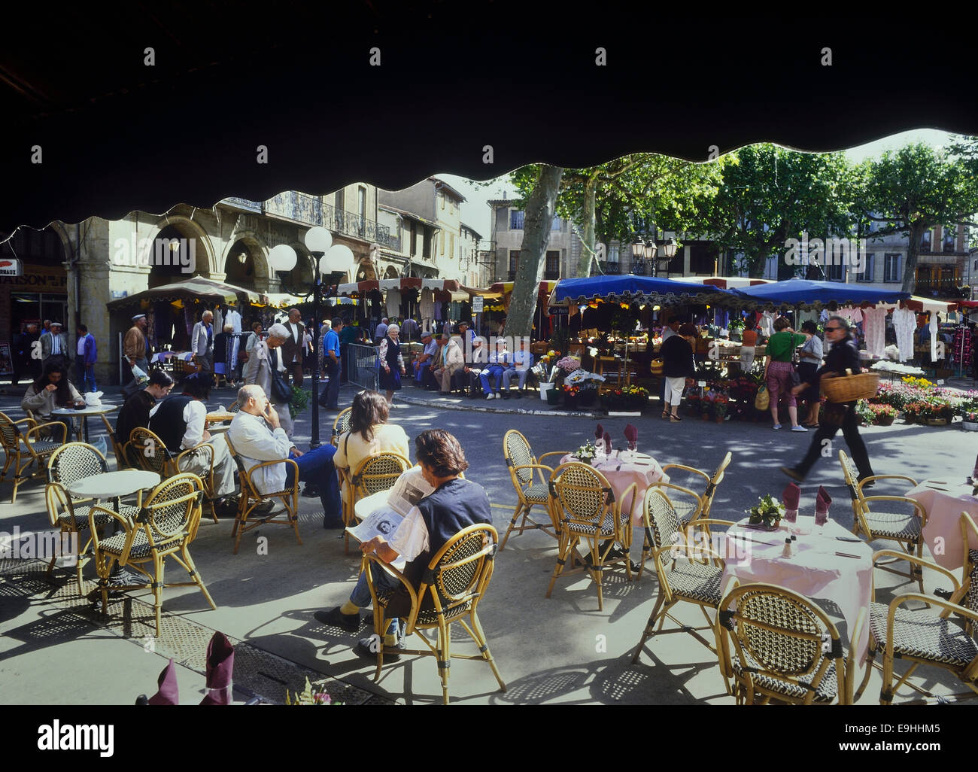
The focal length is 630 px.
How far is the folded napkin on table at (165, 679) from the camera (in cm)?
161.8
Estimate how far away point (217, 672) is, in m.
1.670
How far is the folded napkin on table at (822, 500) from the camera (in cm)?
381.4
